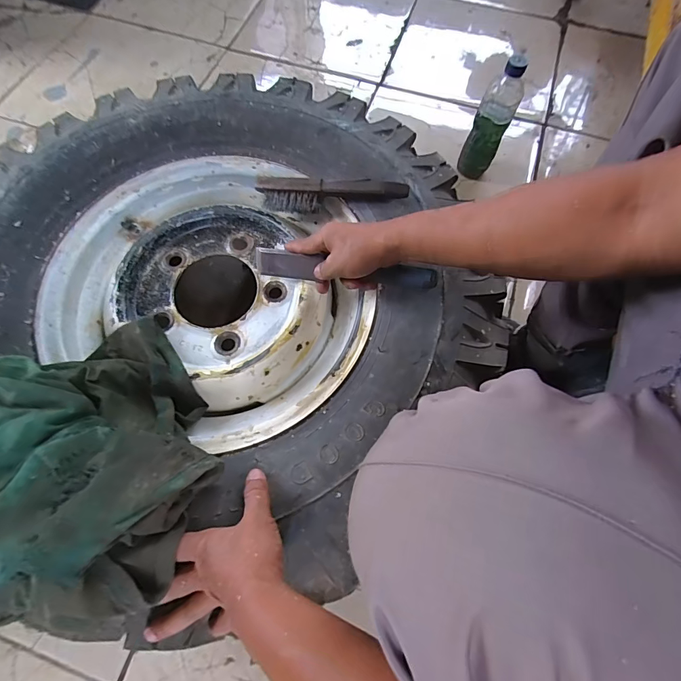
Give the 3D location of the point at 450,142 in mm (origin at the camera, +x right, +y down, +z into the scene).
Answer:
(245, -443, 831)

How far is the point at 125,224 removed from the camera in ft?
1.853

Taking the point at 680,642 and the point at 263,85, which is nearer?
the point at 680,642

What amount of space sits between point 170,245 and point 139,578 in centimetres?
41.4

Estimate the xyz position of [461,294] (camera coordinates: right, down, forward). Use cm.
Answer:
(15.1, -5.8, 47.3)

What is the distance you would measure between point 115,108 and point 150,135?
3.21 inches

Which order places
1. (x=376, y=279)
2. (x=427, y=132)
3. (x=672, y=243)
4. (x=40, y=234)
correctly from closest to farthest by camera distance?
(x=672, y=243) → (x=376, y=279) → (x=40, y=234) → (x=427, y=132)

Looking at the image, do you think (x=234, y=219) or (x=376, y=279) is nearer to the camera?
(x=376, y=279)

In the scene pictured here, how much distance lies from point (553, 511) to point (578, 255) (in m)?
0.245

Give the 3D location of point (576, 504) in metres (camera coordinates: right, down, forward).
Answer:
(0.079, 0.055, 0.129)

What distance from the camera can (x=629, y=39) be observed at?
37.85 inches

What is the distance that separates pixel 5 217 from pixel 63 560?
44.4cm

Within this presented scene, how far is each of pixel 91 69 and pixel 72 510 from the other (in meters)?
1.033

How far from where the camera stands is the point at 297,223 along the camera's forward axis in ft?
1.954

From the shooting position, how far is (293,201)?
1.767ft

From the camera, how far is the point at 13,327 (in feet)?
1.525

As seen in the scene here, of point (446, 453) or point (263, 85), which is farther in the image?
point (263, 85)

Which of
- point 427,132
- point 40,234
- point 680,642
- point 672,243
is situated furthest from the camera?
point 427,132

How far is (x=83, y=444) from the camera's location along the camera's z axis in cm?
35.3

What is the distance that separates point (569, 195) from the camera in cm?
29.2

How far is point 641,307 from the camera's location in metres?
0.337

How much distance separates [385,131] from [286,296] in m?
0.302

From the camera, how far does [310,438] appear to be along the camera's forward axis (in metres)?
0.423
